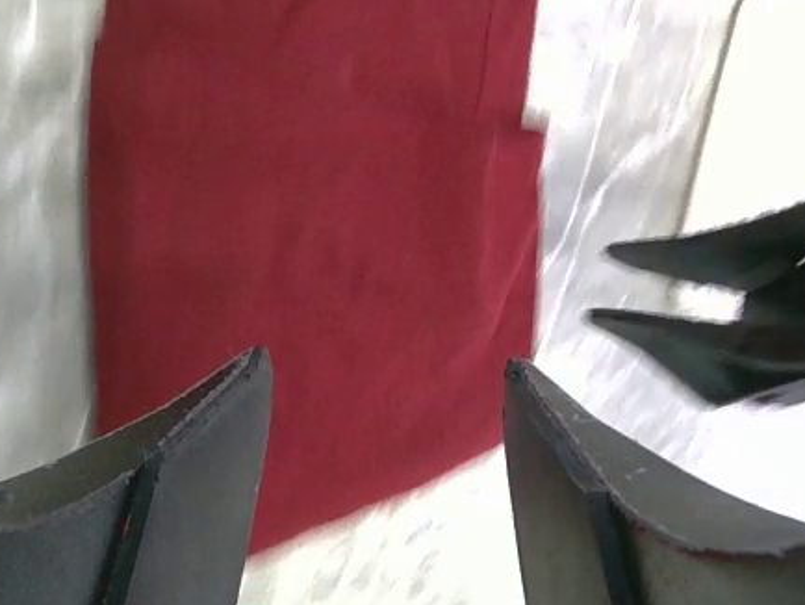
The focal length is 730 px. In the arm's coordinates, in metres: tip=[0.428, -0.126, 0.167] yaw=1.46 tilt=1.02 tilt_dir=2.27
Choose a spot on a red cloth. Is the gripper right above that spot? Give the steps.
Red cloth: pixel (312, 158)
Where the gripper would land: (66, 266)
Offset right in the image ~ 0.103 m
Offset up in the image ~ 0.035 m
Image right, in the arm's axes = (cos(yaw), sin(yaw)) = (cos(1.46), sin(1.46)) = (0.111, 0.994)
Image up, in the arm's axes = (-sin(yaw), cos(yaw)) = (-0.994, 0.111)
Move = offset right * image right + offset up * image up = 0.103 * (0.111, 0.994) + 0.035 * (-0.994, 0.111) = (-0.023, 0.106) m
Target = tip + move = (0.428, -0.126) + (-0.023, 0.106) = (0.405, -0.020) m
Length of the move = sqrt((-0.023)**2 + 0.106**2) = 0.108 m
Lined up (within 0.02 m)? 0.108 >= 0.02, so no
